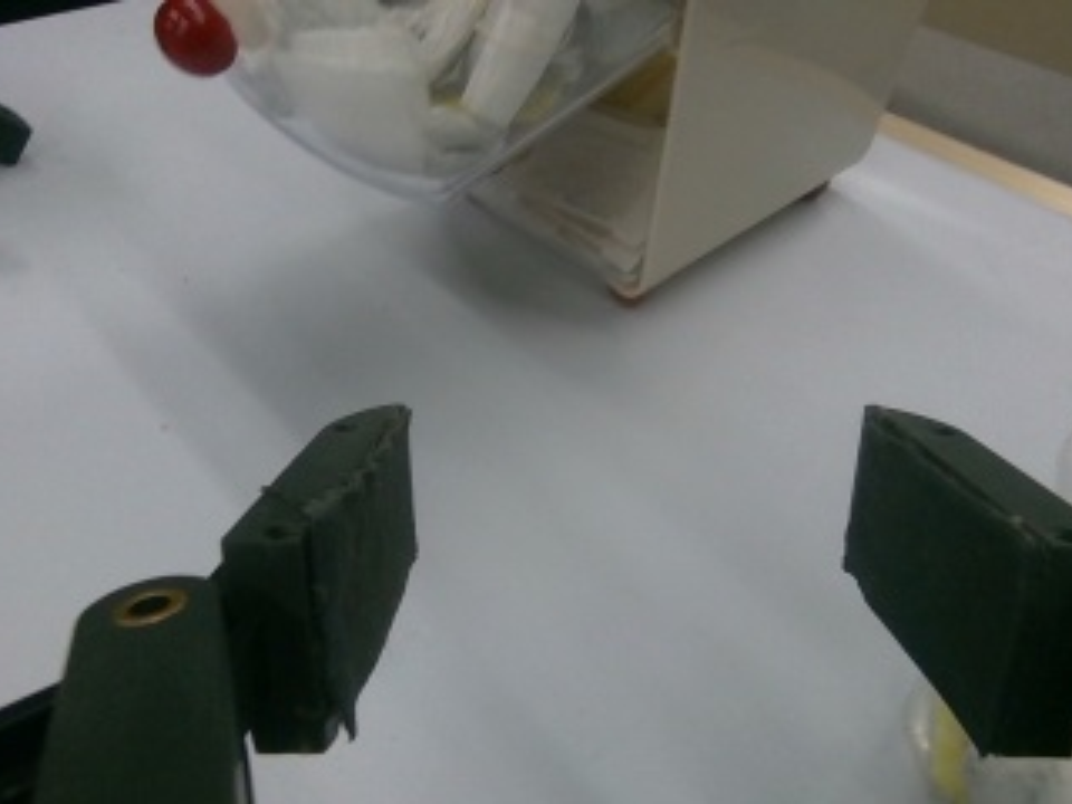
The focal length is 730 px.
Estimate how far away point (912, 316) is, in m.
0.288
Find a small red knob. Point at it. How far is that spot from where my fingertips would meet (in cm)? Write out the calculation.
Where the fingertips would meet: at (622, 444), depth ~ 11.2 cm
Small red knob: at (199, 55), depth ~ 16.4 cm
Forward = object depth - fingertip depth = 16.4 - 11.2 = 5.2 cm
Right of the fingertips ~ -9.2 cm
Down from the fingertips ~ -8.5 cm
Straight-line distance = sqrt(forward**2 + right**2 + down**2) = sqrt(5.2**2 + (-9.2)**2 + (-8.5)**2) = 13.6 cm
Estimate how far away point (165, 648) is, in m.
0.059
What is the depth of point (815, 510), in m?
0.224
